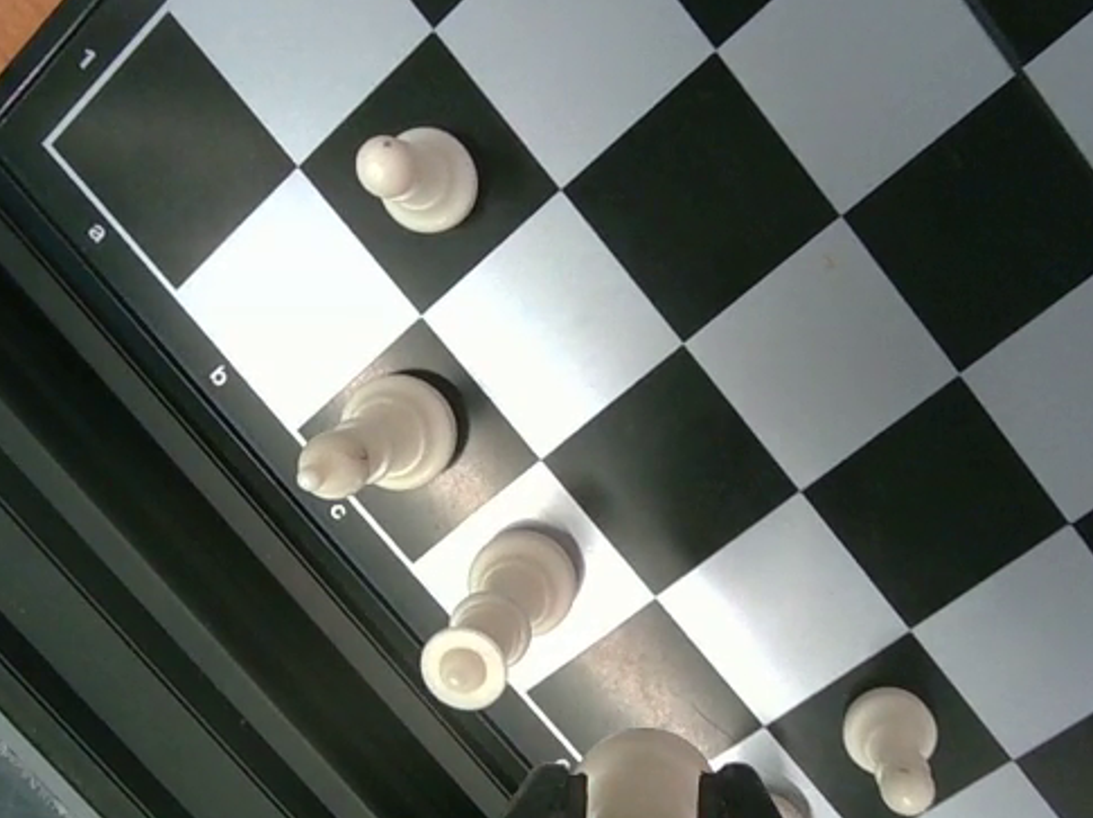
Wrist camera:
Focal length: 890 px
Query: For a two-finger grasp, how wide is the white pawn at <418, 172> in meters?
Result: 0.015 m.
Query: What distance separates the black-and-pale checked chessboard from the camera?
1) 0.087 m
2) 0.140 m
Result: 2)
Query: Along the viewing direction, how far away is the white pawn at <418, 172>?
1) 0.060 m
2) 0.126 m
3) 0.264 m
4) 0.554 m
Result: 2)
